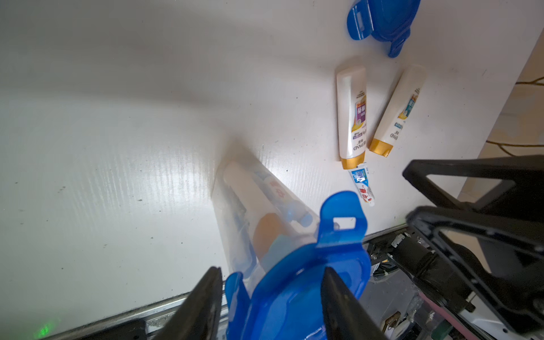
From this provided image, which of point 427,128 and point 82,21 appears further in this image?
point 427,128

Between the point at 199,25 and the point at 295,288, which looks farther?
the point at 199,25

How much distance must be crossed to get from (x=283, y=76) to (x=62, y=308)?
0.31 metres

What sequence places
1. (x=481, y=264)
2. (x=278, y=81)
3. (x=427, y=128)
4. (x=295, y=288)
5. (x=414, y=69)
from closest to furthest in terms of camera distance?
(x=295, y=288) < (x=481, y=264) < (x=278, y=81) < (x=414, y=69) < (x=427, y=128)

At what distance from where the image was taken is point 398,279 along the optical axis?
21.90 inches

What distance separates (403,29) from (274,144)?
204mm

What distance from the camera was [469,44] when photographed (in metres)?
0.31

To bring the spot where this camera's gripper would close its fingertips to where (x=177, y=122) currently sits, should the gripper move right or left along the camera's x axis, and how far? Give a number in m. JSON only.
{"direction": "left", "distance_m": 0.085}

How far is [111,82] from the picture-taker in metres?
0.14

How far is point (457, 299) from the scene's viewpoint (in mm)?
332

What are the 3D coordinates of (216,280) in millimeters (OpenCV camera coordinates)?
(-25, 48, 87)

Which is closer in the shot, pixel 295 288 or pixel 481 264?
pixel 295 288

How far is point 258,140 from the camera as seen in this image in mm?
212

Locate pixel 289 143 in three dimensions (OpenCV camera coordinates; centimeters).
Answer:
(2.3, -3.0, 23.1)

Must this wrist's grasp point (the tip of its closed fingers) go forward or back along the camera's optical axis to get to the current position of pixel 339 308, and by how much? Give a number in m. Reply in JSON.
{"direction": "back", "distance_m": 0.025}

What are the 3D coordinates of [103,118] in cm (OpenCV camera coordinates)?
(-13.1, -3.8, 14.8)

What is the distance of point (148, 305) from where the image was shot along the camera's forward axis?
0.754 feet

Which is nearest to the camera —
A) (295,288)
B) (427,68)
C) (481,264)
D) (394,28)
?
(295,288)

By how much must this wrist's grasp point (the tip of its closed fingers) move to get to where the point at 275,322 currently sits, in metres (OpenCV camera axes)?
(0.002, 0.023, 0.002)

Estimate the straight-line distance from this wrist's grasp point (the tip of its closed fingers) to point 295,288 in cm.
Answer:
1.4

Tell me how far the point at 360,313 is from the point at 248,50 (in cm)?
19.2

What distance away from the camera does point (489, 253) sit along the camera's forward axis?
0.11 m

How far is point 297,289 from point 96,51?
0.20 metres

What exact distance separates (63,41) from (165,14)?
6.8 cm

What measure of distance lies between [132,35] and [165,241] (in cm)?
18.1

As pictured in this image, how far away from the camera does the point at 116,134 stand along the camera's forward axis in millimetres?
155

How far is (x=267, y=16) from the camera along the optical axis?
0.562ft
